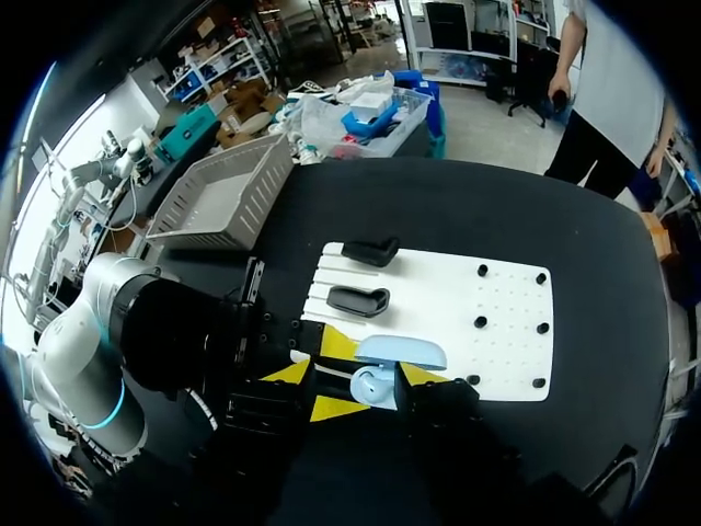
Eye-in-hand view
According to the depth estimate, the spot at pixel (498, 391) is 18.1cm from the camera.
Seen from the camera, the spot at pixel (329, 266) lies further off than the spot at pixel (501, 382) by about 10.6cm.
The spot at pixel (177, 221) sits 45.8cm from the camera.
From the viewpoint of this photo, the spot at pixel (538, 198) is 26.7cm away.
